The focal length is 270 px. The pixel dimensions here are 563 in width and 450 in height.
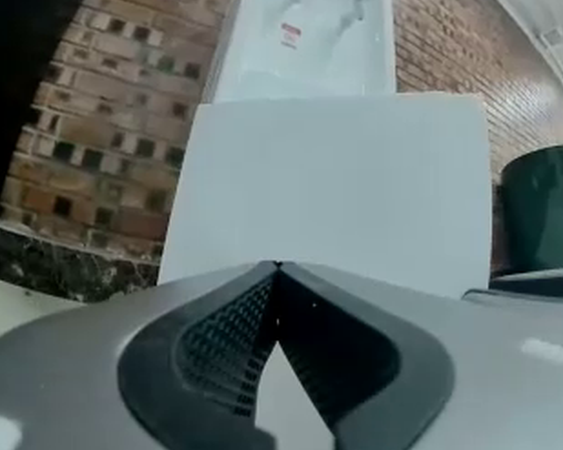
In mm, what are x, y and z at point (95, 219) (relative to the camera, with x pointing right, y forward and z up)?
(-414, 559, -9)

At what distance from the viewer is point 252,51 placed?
307 mm

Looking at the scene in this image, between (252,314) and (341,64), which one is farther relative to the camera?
(341,64)

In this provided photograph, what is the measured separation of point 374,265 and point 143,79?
66.2 centimetres

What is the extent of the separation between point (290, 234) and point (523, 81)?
273.2 cm

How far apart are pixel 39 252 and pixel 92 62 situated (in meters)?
0.461

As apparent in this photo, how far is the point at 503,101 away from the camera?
1.422 metres

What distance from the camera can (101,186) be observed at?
0.557 metres

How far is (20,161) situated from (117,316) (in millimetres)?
679

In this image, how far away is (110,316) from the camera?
73 millimetres

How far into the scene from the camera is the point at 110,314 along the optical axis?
7.4 cm

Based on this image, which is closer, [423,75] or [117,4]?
[117,4]

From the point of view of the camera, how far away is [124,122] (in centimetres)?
56.1

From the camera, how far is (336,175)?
214 mm

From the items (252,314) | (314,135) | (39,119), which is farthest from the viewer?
(39,119)

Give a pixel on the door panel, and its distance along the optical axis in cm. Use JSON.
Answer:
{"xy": [334, 186], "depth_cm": 21.4}

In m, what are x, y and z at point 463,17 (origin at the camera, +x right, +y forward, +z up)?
(1.208, 1.231, 1.224)

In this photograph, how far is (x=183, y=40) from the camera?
1.933 ft
